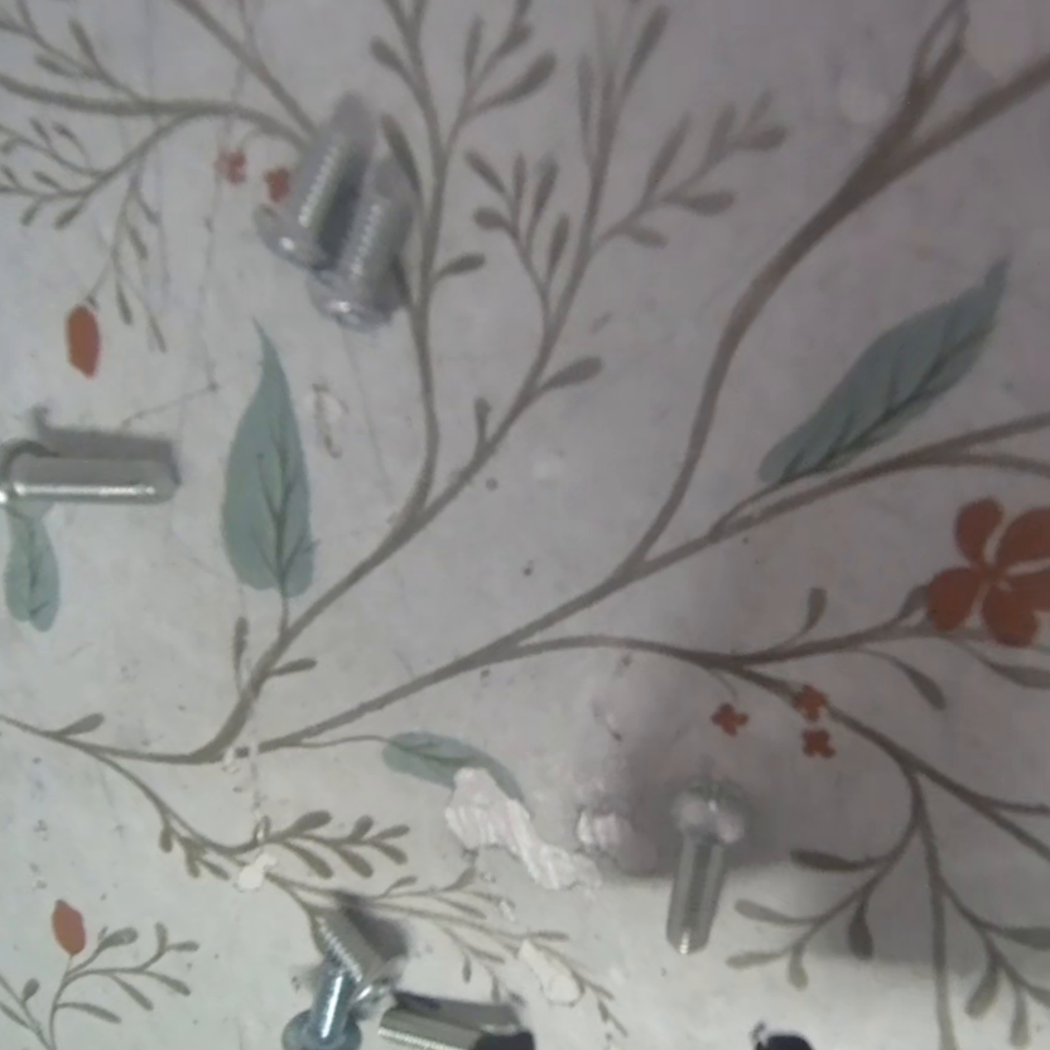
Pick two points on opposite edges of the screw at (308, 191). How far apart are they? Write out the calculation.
Physical span ≈ 1.9 cm
Opposite edges: (282, 257), (346, 96)
Apparent span = √((346 - 282)² + (257 - 96)²) = 173 px
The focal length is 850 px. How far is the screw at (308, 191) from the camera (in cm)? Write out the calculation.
Depth = focal length × physical span / apparent span = 850 × 1.9 / 173 = 9.3 cm
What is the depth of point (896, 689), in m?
0.098
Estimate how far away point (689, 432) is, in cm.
9.5
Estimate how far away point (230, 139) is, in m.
0.099
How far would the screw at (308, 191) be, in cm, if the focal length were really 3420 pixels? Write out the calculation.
Depth = focal length × physical span / apparent span = 3420 × 1.9 / 173 = 37.6 cm
